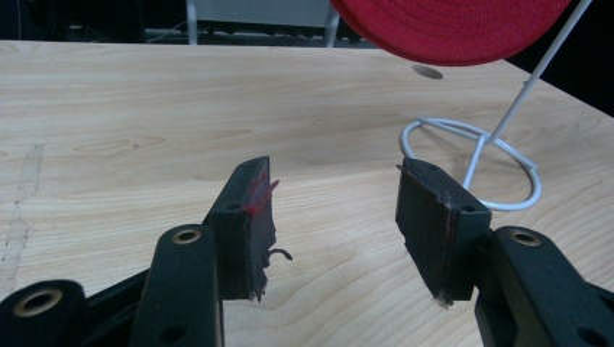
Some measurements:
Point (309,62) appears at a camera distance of 43 centimeters.
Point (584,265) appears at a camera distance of 23 centimeters.
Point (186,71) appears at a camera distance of 34 centimeters.
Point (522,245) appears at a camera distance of 7 centimeters.
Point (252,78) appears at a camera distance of 36 centimeters.
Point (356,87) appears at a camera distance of 39 centimeters.
